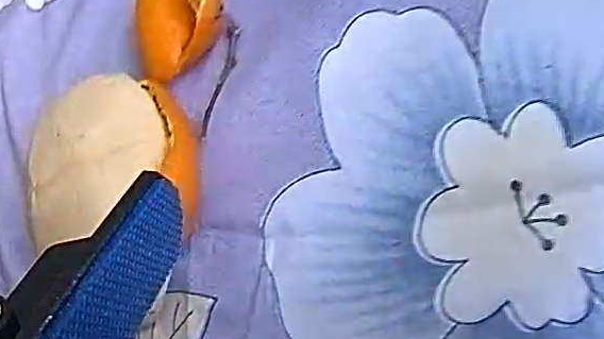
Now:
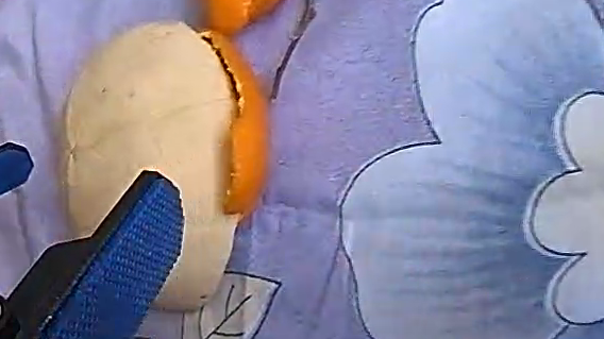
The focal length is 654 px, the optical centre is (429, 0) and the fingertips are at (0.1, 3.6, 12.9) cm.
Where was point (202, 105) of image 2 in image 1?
[140, 144]
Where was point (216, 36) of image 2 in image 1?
[152, 84]
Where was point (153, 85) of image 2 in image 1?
[99, 128]
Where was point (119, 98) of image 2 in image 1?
[71, 140]
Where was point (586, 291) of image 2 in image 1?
[470, 294]
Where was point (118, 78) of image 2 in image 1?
[70, 123]
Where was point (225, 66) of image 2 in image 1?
[160, 110]
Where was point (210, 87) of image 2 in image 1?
[146, 128]
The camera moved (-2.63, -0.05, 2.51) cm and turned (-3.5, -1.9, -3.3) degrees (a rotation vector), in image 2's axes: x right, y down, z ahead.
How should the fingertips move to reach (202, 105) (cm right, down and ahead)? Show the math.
In image 1: (140, 144)
Lens distortion: too large to triangulate
Depth ~ 18.4 cm
Right of the camera ~ -6.7 cm
Down from the camera ~ 3.1 cm
Offset = (right, down, depth) - fingertips = (-6.7, 3.1, 18.4) - (0.1, 3.6, 12.9) = (-6.8, -0.5, 5.5) cm
Would the fingertips close on that exact spot? no
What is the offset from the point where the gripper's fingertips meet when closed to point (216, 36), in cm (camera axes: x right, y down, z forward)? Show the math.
In image 1: (152, 84)
Lens distortion: too large to triangulate
Depth ~ 20.4 cm
Right of the camera ~ -6.9 cm
Down from the camera ~ 1.2 cm
Offset = (right, down, depth) - fingertips = (-6.9, 1.2, 20.4) - (0.1, 3.6, 12.9) = (-7.0, -2.4, 7.5) cm
Would the fingertips close on that exact spot? no
